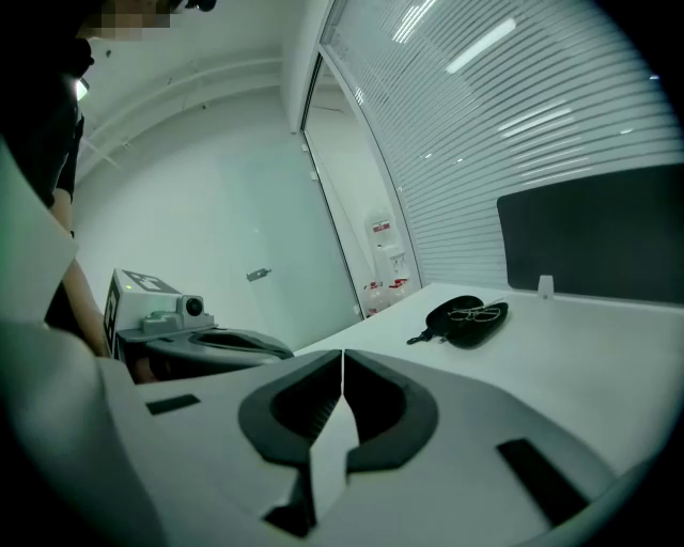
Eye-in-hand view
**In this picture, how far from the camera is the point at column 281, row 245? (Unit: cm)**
132.5

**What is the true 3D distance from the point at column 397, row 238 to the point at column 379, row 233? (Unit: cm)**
21.0

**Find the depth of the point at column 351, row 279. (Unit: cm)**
151.0

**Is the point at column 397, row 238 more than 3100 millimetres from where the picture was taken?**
no

